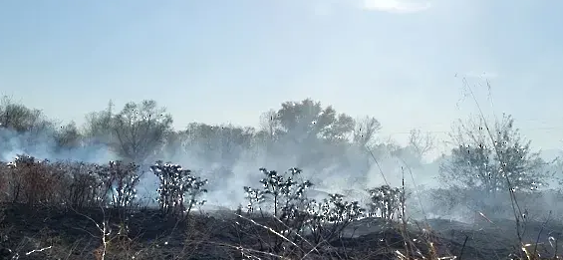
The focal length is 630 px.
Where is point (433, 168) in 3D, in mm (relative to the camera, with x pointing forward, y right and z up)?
(28462, 7033, -1792)

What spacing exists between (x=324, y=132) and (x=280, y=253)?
33620 mm

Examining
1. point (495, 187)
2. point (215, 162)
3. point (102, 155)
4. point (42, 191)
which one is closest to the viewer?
point (42, 191)

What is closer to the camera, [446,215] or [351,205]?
[351,205]

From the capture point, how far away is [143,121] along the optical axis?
1360 inches

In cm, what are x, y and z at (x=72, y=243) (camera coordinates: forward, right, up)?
(736, -240, -131)

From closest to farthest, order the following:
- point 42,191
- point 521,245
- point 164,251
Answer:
point 521,245, point 164,251, point 42,191

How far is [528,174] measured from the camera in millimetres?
23112

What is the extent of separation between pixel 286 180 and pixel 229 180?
22.4 meters

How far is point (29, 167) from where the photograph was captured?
10.2 meters

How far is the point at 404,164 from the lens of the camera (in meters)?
4.88

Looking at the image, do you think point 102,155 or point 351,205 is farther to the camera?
point 102,155

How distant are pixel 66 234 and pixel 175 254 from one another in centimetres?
199

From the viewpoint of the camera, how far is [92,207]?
10086mm

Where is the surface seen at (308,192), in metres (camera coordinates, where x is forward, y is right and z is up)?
(12.30, 0.53, -1.24)

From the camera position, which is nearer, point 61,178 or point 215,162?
point 61,178

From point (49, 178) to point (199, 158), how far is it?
3081cm

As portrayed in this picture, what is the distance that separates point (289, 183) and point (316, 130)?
99.1ft

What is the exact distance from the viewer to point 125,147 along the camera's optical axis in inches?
1303

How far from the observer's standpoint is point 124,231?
7.74 metres

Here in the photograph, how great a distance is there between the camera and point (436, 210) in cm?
2488

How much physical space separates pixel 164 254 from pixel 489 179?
1903 centimetres

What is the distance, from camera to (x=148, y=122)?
114ft
